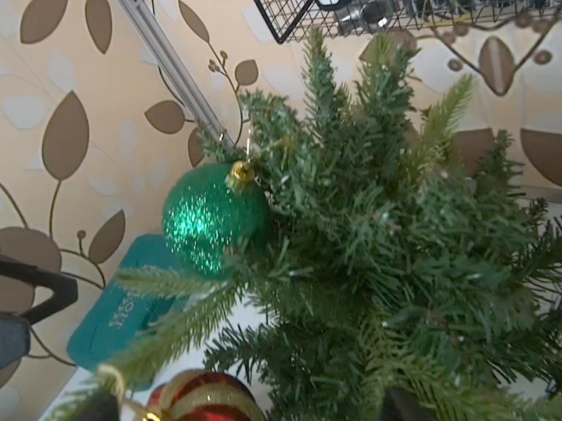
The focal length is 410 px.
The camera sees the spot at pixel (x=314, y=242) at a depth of 20.6 centimeters.
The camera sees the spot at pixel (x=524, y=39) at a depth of 44.4 centimeters.
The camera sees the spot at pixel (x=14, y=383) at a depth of 71.8 centimeters.
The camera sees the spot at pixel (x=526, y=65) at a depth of 46.3 centimeters.
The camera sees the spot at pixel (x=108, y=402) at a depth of 8.9 centimeters.
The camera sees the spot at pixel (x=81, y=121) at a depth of 72.9 centimeters.
